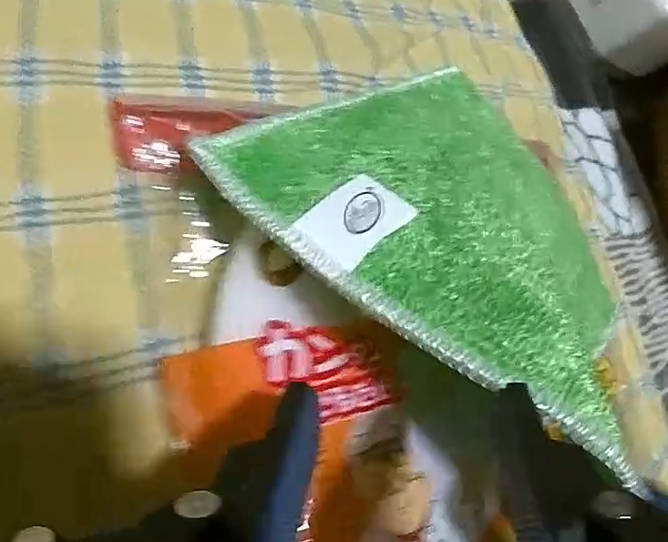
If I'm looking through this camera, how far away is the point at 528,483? Approximately 8.8 centimeters.
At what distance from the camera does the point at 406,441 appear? Close to 15.6 centimeters.
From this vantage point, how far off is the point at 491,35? Somewhere near 31.1 centimeters.
